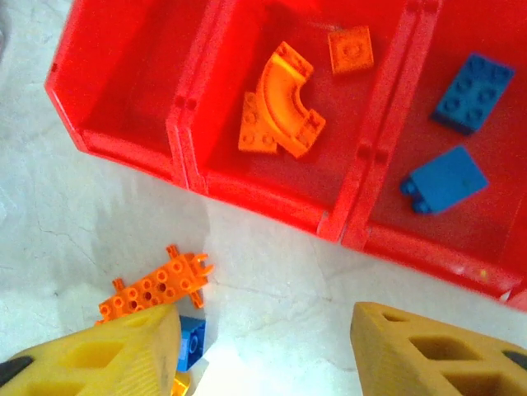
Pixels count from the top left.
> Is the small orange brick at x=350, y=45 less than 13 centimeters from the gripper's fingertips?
no
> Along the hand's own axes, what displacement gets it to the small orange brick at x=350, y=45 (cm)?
6.9 centimeters right / 6.9 centimeters up / 21.3 centimeters forward
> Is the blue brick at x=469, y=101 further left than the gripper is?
no
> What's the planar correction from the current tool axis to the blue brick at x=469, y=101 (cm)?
14.3 centimeters right / 3.5 centimeters up
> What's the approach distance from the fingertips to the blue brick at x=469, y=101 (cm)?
16.2 centimeters
